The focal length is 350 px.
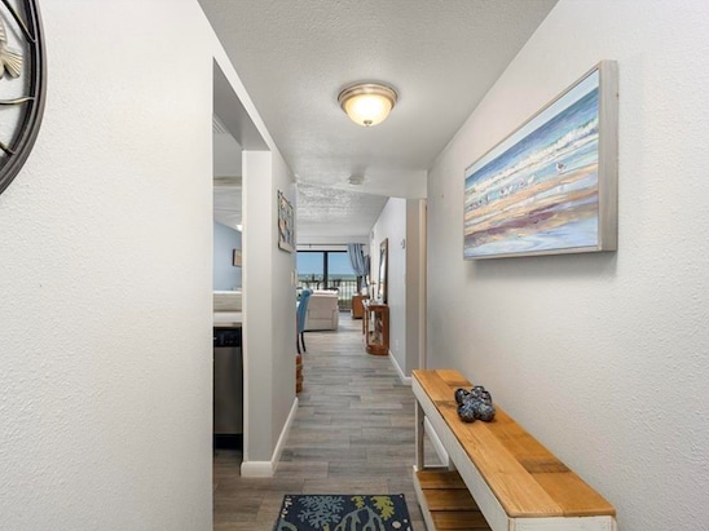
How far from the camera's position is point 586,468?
1.01 m

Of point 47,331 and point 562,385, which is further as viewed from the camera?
point 562,385

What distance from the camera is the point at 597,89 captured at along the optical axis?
92cm

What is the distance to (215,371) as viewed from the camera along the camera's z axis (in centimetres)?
256

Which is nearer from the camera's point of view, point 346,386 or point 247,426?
point 247,426

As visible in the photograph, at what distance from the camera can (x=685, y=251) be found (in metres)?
0.73

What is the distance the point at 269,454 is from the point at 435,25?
8.12ft

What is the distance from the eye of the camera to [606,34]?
0.95 metres

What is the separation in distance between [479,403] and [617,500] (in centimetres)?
53

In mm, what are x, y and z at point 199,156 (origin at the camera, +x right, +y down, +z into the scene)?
(-520, -364, 1157)

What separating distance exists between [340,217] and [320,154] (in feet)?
13.3

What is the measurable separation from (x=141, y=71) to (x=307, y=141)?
5.29 ft

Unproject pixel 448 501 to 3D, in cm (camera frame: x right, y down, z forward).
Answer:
(46, 118, 178)

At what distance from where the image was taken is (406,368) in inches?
166

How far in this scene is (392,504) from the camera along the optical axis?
202cm

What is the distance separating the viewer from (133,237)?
776 mm

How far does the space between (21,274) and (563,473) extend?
53.5 inches

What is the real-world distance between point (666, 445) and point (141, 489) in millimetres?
1180

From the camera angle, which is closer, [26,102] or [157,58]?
[26,102]

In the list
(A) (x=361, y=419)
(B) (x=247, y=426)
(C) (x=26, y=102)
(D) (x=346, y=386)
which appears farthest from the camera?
(D) (x=346, y=386)

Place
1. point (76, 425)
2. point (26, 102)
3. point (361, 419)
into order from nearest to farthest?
point (26, 102) < point (76, 425) < point (361, 419)

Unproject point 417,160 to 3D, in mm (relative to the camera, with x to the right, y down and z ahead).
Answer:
(487, -826, 2797)

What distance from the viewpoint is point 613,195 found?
89 centimetres
